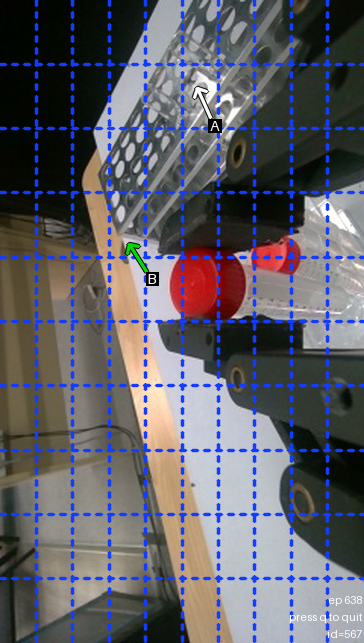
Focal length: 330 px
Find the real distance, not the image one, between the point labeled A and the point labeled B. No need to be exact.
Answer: Around 24 centimeters
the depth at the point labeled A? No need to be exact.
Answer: Around 27 centimeters
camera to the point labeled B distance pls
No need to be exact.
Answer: Around 48 centimeters
